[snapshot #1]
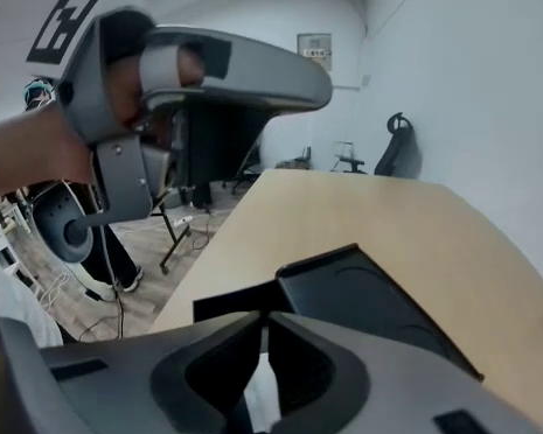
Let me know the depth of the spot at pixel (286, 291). 8.7 inches
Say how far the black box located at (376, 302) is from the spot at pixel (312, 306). 3.5 inches
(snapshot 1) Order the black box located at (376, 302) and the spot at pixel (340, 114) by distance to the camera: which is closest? The black box located at (376, 302)
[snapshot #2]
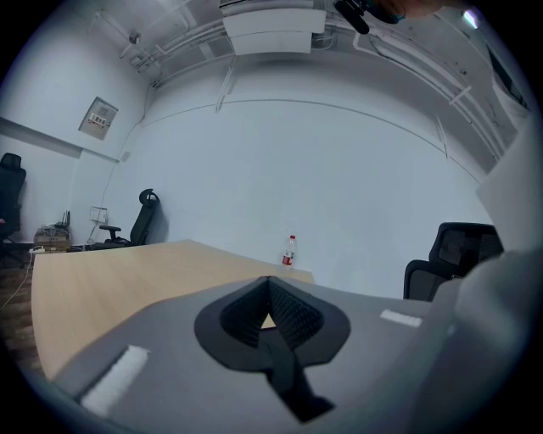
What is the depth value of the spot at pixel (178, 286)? 15.3 inches
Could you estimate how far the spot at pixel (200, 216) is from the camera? 39.9 inches
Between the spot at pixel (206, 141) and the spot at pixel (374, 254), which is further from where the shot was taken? The spot at pixel (206, 141)
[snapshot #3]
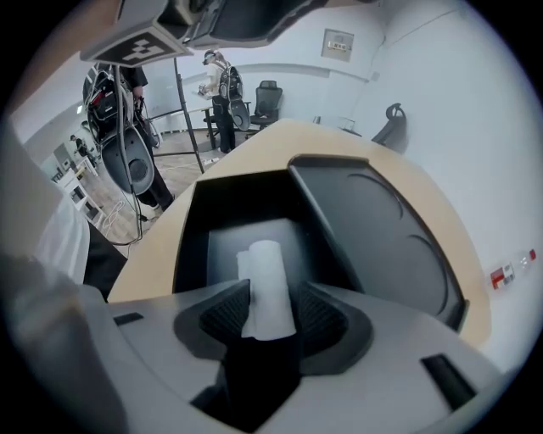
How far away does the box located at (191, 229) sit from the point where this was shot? 5.0 inches
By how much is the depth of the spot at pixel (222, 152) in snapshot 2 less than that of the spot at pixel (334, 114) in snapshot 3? 34.7 inches
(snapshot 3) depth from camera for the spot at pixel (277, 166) 11.6 inches
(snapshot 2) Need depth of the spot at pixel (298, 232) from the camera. 34.7 inches
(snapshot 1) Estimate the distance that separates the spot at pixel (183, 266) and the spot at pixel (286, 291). 55.2 inches
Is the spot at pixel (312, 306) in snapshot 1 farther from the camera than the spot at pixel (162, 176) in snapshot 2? No
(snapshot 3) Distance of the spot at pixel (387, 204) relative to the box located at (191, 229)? 9.5 inches
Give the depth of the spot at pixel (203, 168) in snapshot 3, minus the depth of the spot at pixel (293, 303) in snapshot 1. 55.3 inches
